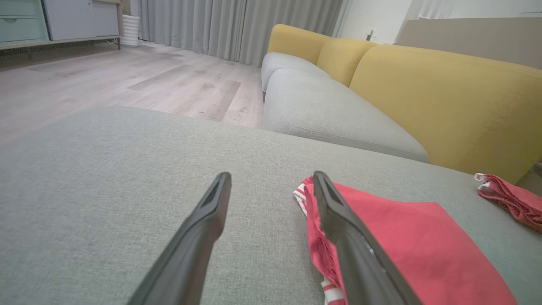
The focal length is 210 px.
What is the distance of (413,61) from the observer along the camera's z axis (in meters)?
0.97

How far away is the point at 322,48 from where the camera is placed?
2.49 metres

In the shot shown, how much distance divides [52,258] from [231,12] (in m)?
3.77

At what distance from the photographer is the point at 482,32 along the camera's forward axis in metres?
0.93

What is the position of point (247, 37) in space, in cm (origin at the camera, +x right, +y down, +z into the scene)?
(-36.8, -197.5, 326.6)

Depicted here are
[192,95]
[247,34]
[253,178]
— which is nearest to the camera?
[253,178]

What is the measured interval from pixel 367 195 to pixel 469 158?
67.8cm

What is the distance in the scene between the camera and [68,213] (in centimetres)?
18.9

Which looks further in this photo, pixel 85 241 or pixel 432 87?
pixel 432 87

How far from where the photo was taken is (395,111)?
1.01 metres

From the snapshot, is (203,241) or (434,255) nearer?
(203,241)

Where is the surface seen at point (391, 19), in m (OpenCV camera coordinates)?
(1.032, -1.222, 1.724)

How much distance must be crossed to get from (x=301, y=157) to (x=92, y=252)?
0.29 m

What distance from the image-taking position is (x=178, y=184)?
0.25 m

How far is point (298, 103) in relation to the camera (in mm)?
764

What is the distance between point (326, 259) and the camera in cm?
18.8

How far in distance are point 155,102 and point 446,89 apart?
1.53 m

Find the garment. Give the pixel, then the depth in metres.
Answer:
(406, 237), 0.206 metres
